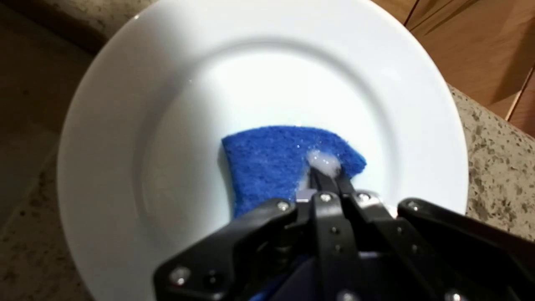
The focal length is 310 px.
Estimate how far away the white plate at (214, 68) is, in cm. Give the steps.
Actual size ~ 21.0 cm
Edge pixels: (58, 177), (438, 71)
Size in the image = sqrt((438 - 58)**2 + (177 - 71)**2) = 395 px
Distance from the camera = focal length * actual size / size in the image = 310 * 21.0 / 395 = 16.5 cm
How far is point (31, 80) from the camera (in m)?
0.311
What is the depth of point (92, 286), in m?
0.146
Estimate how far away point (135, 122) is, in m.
0.161
